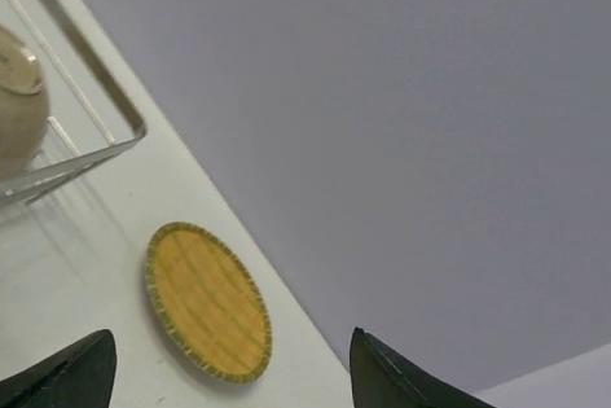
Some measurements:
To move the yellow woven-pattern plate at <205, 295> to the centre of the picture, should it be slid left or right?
right

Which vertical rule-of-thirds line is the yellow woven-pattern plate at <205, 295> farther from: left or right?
right

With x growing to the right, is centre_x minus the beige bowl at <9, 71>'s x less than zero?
no

